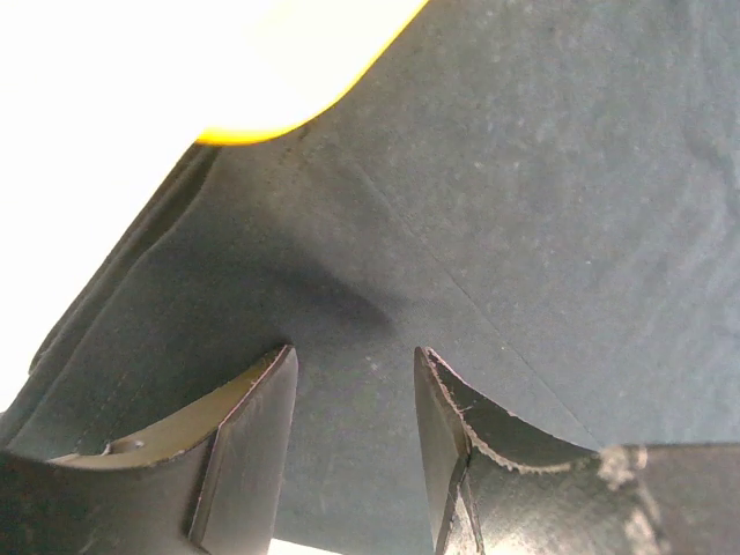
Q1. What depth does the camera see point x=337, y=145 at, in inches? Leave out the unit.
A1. 5.1

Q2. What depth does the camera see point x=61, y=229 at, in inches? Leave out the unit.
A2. 4.3

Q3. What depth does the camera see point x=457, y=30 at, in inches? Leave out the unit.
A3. 5.2

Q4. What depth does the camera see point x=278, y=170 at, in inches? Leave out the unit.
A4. 4.9

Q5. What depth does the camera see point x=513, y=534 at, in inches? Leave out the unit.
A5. 2.2

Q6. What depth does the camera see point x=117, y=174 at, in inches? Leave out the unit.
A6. 4.3

